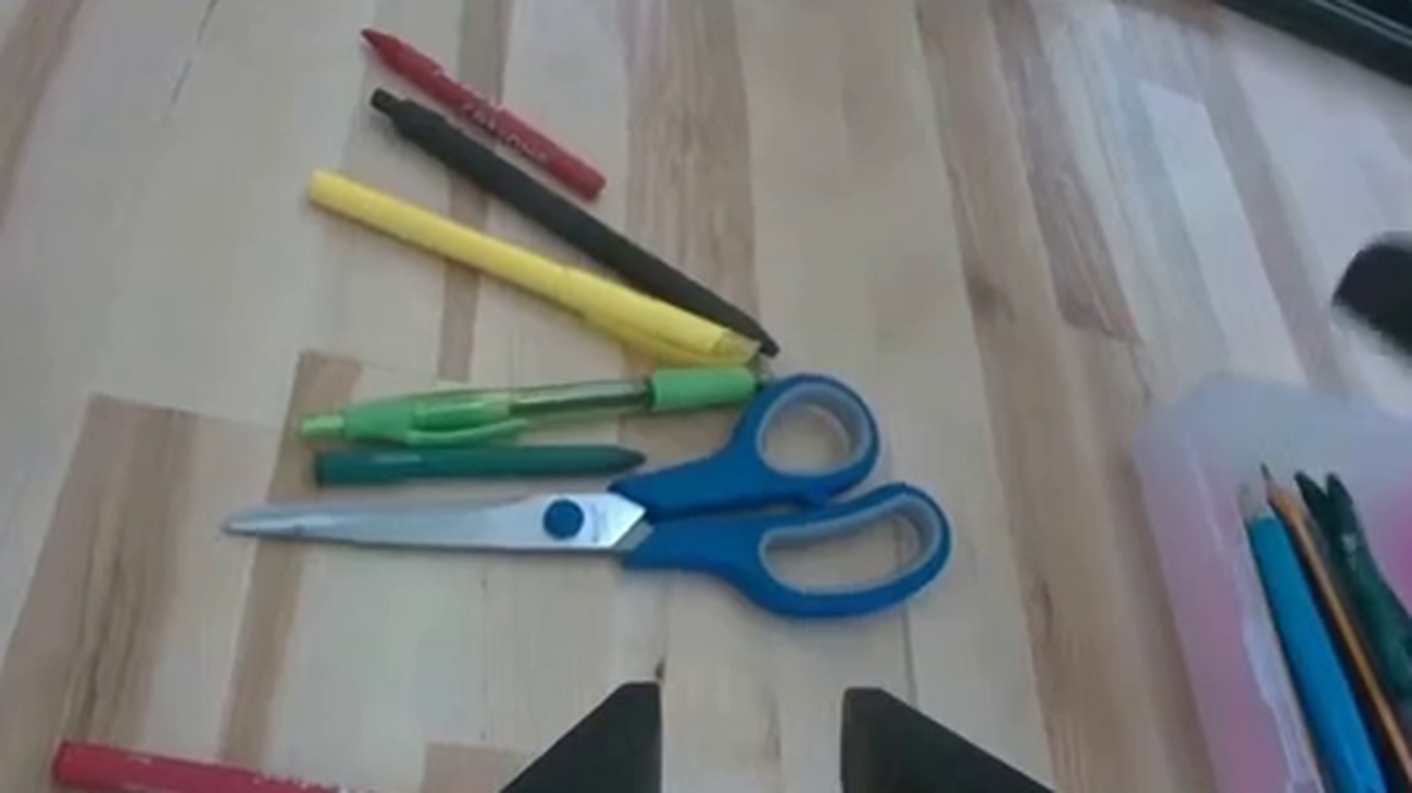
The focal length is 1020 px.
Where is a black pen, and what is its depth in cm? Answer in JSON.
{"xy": [423, 126], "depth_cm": 30.5}
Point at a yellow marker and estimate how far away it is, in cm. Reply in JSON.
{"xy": [651, 326], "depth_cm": 29.9}
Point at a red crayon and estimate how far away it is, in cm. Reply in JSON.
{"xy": [501, 123], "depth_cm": 32.2}
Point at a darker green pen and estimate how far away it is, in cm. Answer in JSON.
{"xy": [473, 463], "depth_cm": 26.0}
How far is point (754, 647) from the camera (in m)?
0.272
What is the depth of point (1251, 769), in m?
0.294
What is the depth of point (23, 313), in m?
0.240
